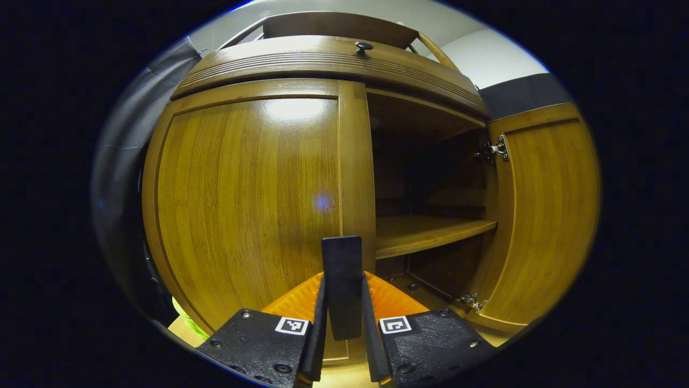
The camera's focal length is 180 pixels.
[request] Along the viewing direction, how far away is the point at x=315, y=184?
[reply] About 143 millimetres
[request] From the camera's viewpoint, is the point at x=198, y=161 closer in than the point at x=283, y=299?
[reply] No
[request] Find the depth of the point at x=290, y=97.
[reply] About 141 millimetres
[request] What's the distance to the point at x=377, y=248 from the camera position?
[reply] About 166 millimetres
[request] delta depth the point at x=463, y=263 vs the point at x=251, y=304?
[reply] About 184 millimetres
